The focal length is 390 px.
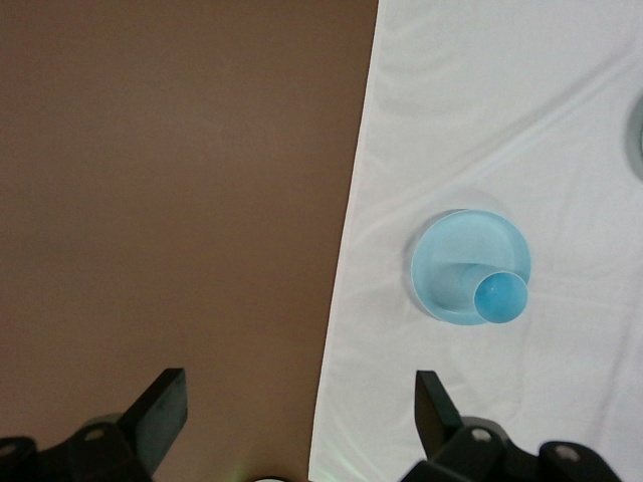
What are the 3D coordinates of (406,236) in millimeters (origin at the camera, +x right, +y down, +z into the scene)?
(128, -14, 611)

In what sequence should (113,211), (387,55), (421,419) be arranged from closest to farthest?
(421,419), (387,55), (113,211)

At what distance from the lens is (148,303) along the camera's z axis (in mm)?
644

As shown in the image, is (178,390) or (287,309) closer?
(178,390)

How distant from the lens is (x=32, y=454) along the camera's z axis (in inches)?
3.94

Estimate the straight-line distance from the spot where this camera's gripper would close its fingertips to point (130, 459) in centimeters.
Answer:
8.4

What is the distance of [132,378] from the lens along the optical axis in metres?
0.668

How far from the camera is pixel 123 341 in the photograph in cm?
65.7

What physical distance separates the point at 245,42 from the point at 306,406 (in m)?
0.590

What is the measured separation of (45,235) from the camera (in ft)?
2.067

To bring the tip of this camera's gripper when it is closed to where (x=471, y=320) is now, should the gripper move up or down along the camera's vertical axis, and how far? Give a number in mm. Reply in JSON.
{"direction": "down", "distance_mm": 59}

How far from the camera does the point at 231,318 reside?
0.644 m

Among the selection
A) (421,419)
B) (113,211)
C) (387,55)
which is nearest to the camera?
(421,419)

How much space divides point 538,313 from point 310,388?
1.288 ft

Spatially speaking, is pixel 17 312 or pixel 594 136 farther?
pixel 17 312

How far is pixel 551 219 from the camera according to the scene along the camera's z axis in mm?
599

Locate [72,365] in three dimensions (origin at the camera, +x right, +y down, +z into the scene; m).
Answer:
(-0.435, 0.207, 0.667)

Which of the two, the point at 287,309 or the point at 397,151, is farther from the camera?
the point at 287,309

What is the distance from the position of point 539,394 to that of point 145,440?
0.699m

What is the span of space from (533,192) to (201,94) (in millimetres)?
528

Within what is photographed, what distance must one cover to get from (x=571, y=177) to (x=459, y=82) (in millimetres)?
223

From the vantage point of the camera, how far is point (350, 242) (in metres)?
0.615

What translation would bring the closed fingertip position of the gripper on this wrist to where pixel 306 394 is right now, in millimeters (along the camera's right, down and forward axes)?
(-20, 192, 498)

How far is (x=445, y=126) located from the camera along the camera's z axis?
1.906ft

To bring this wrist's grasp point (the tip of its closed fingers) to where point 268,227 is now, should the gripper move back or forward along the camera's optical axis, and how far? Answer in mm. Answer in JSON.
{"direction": "forward", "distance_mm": 452}

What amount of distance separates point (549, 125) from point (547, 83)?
0.059 m

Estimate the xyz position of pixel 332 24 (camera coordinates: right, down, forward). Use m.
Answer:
(0.011, -0.321, 0.562)
